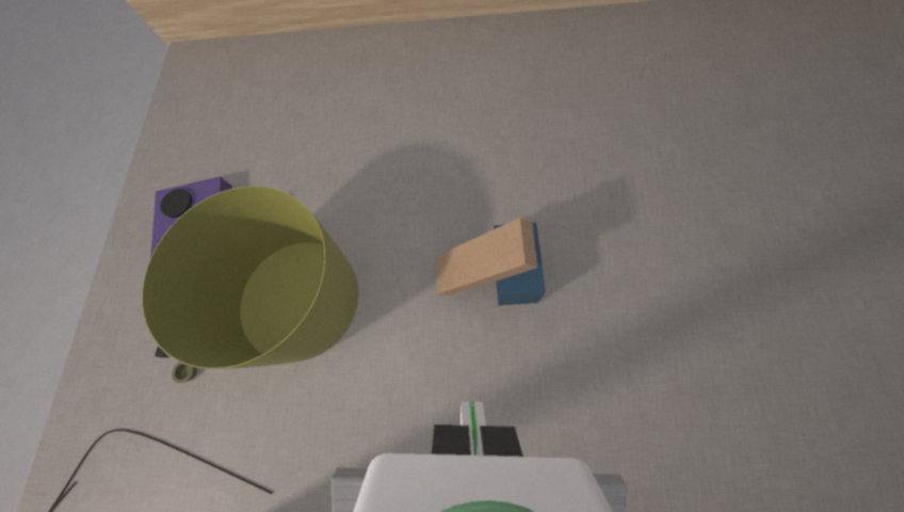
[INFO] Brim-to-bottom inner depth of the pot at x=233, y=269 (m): 0.16
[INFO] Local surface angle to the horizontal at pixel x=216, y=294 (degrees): 84
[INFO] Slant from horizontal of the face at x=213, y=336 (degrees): 84
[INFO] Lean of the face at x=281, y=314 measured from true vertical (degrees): 90
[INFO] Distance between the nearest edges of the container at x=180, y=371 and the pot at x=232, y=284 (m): 0.08
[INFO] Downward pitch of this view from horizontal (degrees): 70
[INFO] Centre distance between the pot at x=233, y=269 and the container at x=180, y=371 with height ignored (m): 0.20
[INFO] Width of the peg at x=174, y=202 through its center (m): 0.05
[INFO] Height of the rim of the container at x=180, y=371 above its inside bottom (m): 0.01
